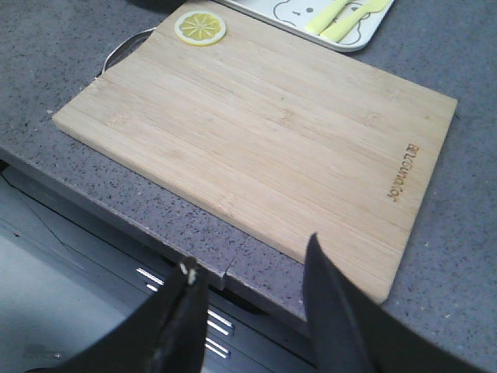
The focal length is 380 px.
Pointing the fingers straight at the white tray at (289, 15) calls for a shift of 5 cm right and 9 cm up.
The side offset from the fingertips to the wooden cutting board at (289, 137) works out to 4 cm right.
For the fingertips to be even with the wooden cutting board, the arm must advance 26 cm.
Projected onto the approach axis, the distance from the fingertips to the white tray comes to 43 cm.
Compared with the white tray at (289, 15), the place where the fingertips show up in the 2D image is lower.
